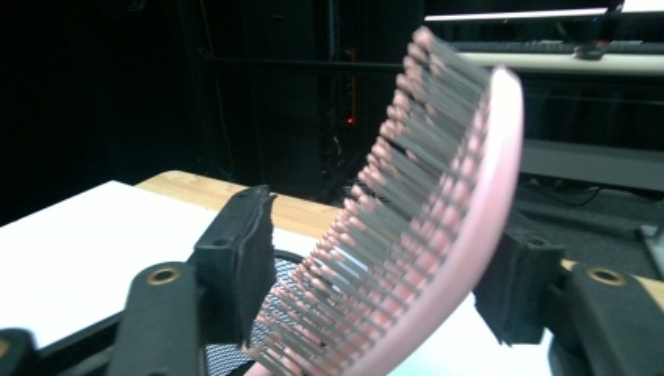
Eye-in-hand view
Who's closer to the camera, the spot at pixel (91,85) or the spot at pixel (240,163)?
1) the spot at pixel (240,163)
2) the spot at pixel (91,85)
2
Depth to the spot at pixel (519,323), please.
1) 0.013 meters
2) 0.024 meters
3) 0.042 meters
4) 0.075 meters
4
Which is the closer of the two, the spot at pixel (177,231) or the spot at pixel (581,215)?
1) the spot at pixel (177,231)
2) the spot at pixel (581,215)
1
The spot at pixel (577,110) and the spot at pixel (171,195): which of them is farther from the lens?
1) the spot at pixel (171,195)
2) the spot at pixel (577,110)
2
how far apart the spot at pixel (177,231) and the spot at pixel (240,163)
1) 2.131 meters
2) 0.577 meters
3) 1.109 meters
3
